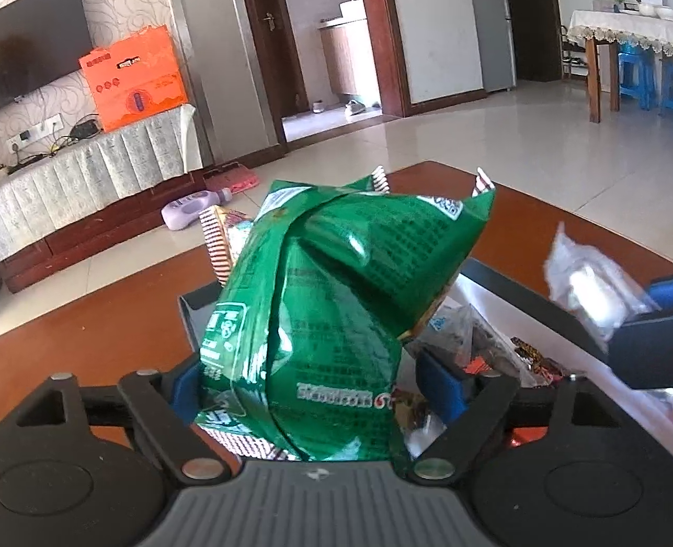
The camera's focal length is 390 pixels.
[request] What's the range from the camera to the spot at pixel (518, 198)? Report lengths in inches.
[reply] Looks like 14.8 inches.
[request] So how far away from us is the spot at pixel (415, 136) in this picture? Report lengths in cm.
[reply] 217.4 centimeters, roughly.
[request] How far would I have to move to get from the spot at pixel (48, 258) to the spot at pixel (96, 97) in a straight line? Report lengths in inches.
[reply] Best guess: 30.8 inches.
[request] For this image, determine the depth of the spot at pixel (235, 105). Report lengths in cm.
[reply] Around 197.7 centimeters.
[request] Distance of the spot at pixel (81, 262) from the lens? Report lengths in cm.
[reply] Close to 155.9 centimeters.
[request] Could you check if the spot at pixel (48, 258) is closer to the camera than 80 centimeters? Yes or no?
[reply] No.
